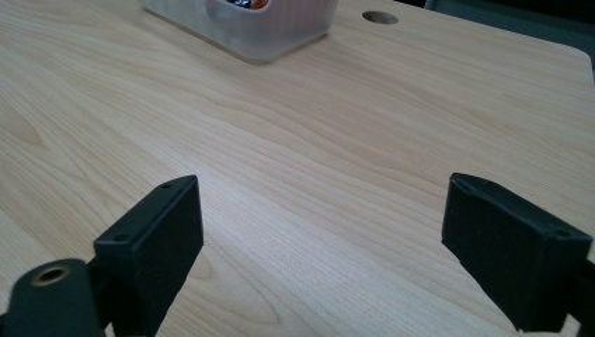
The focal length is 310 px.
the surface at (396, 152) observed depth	22.4 cm
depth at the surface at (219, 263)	15.4 cm
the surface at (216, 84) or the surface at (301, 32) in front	The surface at (216, 84)
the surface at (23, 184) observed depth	17.9 cm
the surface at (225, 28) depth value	28.8 cm
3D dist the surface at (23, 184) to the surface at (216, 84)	15.3 cm
